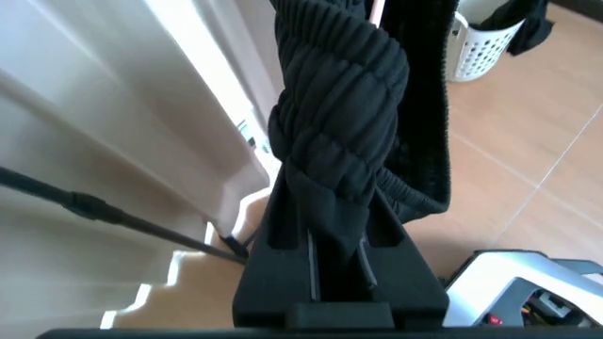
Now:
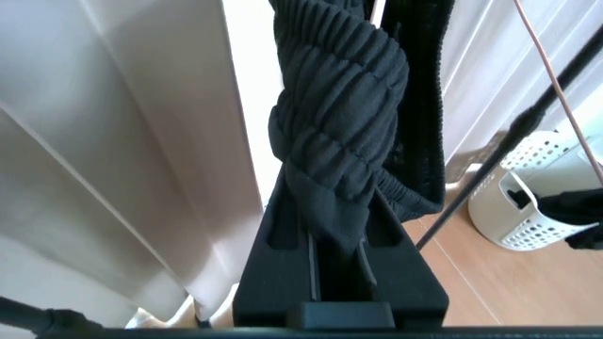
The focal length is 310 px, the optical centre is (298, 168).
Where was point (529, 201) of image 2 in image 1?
[460, 25]
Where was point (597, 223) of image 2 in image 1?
[525, 19]
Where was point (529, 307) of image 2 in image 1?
[492, 122]
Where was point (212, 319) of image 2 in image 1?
[235, 234]
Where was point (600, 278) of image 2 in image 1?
[545, 75]
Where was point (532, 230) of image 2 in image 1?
[473, 51]
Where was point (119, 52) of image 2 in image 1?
out of view
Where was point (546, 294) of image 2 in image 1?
[503, 106]
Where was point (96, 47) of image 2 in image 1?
out of view
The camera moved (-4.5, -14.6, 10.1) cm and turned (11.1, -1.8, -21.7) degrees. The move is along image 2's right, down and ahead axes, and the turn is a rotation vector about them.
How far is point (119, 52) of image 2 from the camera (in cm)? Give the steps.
Same point in image 1: out of view, so can't triangulate
Estimated depth ≈ 36.1 cm
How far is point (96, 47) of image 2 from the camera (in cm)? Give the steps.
Same point in image 1: out of view, so can't triangulate
Estimated depth ≈ 33.6 cm
